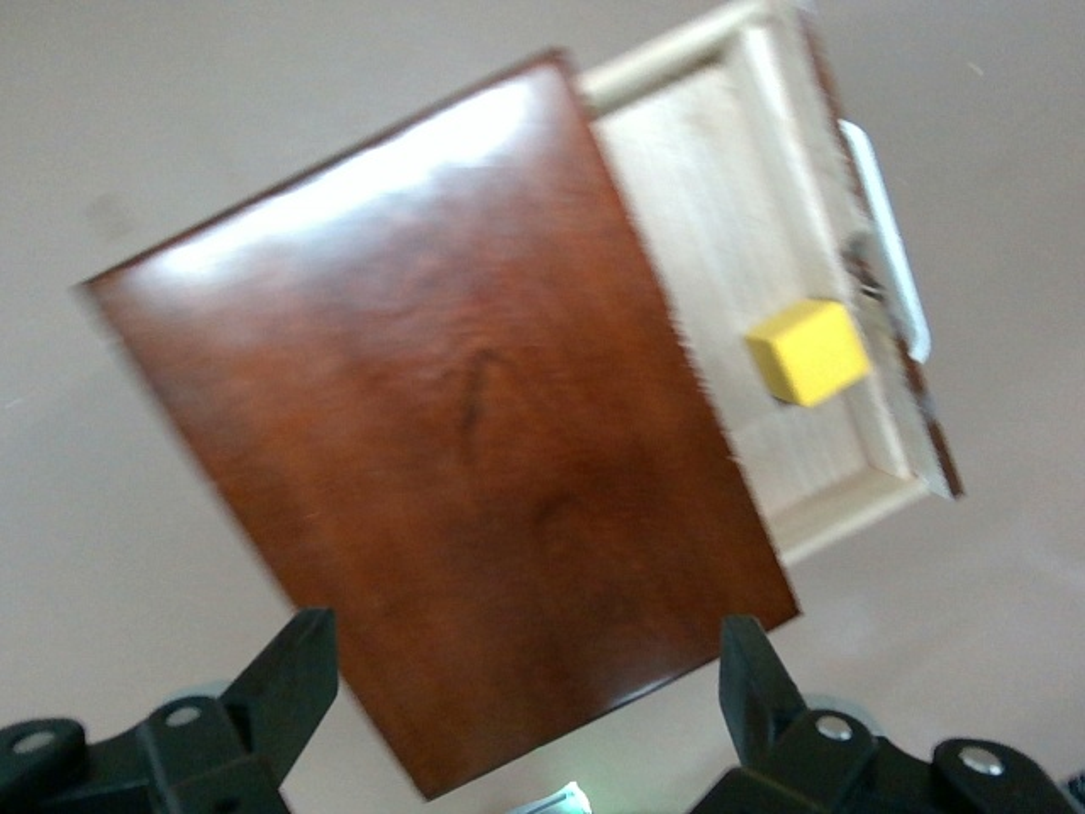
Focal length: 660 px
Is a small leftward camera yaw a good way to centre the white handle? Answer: no
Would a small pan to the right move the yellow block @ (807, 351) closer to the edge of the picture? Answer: no
